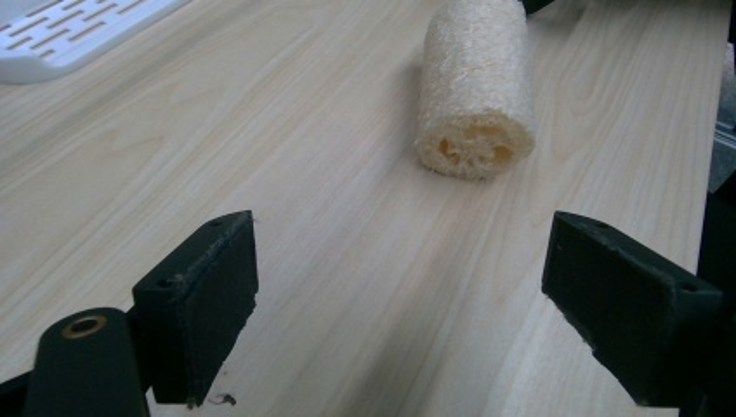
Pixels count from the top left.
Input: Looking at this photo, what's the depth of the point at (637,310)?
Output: 6.9 centimetres
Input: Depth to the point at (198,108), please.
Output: 19.0 centimetres
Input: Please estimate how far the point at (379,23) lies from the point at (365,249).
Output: 15.5 centimetres
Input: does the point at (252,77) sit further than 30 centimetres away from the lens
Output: no
